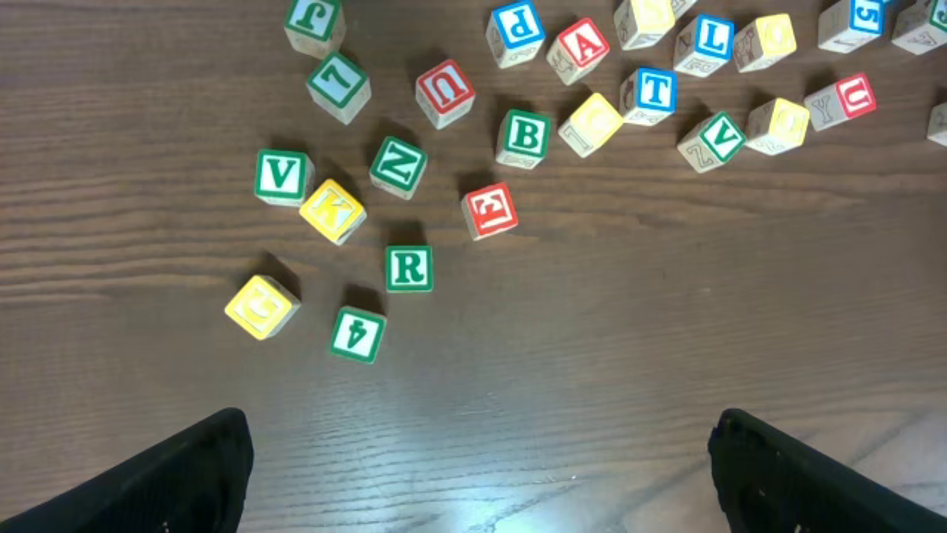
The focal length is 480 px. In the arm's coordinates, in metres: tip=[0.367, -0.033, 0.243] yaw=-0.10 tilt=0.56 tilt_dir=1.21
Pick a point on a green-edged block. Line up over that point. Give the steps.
Green-edged block: at (360, 324)
Where the gripper would land: (418, 342)
Offset right in the image ≈ -0.039 m
Offset up in the image ≈ 0.013 m
Image right, in the arm's axes = (cos(yaw), sin(yaw)) = (cos(-0.10), sin(-0.10)) = (0.995, -0.100)
Image up, in the arm's axes = (-sin(yaw), cos(yaw)) = (0.100, 0.995)
Move = offset right · image right + offset up · image up = -0.039 · (0.995, -0.100) + 0.013 · (0.100, 0.995) = (-0.038, 0.017) m
Goal = tip + move = (0.367, -0.033) + (-0.038, 0.017) = (0.329, -0.016) m
Length of the move = √((-0.038)² + 0.017²) = 0.042 m
Lined up before the move (within 0.02 m)? 0.042 ≥ 0.02, so no
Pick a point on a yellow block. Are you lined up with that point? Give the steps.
Yellow block: at (597, 119)
Where the gripper would land: (418, 342)
Offset right in the image ≈ 0.120 m
Offset up in the image ≈ 0.158 m
Image right, in the arm's axes = (cos(yaw), sin(yaw)) = (cos(-0.10), sin(-0.10)) = (0.995, -0.100)
Image up, in the arm's axes = (-sin(yaw), cos(yaw)) = (0.100, 0.995)
Move = offset right · image right + offset up · image up = 0.120 · (0.995, -0.100) + 0.158 · (0.100, 0.995) = (0.135, 0.145) m
Goal = tip + move = (0.367, -0.033) + (0.135, 0.145) = (0.502, 0.112) m
Length of the move = √(0.135² + 0.145²) = 0.198 m
Lined up (within 0.02 m)? 0.198 ≥ 0.02, so no
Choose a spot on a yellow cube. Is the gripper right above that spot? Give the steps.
Yellow cube: at (333, 212)
Where the gripper would land: (418, 342)
Offset right in the image ≈ -0.057 m
Offset up in the image ≈ 0.085 m
Image right, in the arm's axes = (cos(yaw), sin(yaw)) = (cos(-0.10), sin(-0.10)) = (0.995, -0.100)
Image up, in the arm's axes = (-sin(yaw), cos(yaw)) = (0.100, 0.995)
Move = offset right · image right + offset up · image up = -0.057 · (0.995, -0.100) + 0.085 · (0.100, 0.995) = (-0.048, 0.090) m
Goal = tip + move = (0.367, -0.033) + (-0.048, 0.090) = (0.319, 0.057) m
Length of the move = √((-0.048)² + 0.090²) = 0.102 m
Lined up (within 0.02 m)? 0.102 ≥ 0.02, so no
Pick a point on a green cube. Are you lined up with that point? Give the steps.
Green cube: at (400, 165)
Where the gripper would land: (418, 342)
Offset right in the image ≈ -0.016 m
Offset up in the image ≈ 0.118 m
Image right, in the arm's axes = (cos(yaw), sin(yaw)) = (cos(-0.10), sin(-0.10)) = (0.995, -0.100)
Image up, in the arm's axes = (-sin(yaw), cos(yaw)) = (0.100, 0.995)
Move = offset right · image right + offset up · image up = -0.016 · (0.995, -0.100) + 0.118 · (0.100, 0.995) = (-0.004, 0.119) m
Goal = tip + move = (0.367, -0.033) + (-0.004, 0.119) = (0.363, 0.086) m
Length of the move = √((-0.004)² + 0.119²) = 0.119 m
Lined up (within 0.02 m)? 0.119 ≥ 0.02, so no
